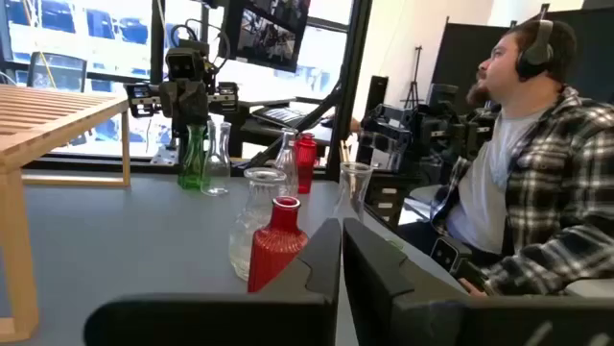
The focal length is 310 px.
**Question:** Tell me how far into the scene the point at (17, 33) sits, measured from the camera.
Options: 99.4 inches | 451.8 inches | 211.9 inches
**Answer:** 99.4 inches

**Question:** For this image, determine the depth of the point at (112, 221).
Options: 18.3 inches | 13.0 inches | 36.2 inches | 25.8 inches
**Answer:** 18.3 inches

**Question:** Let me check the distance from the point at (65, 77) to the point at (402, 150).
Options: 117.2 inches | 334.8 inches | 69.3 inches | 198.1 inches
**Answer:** 117.2 inches

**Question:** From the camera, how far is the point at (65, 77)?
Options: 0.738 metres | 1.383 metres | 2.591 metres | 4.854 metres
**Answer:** 2.591 metres

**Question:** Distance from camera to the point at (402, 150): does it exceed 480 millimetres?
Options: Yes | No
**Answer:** Yes

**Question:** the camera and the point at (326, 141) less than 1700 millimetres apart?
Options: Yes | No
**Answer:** Yes

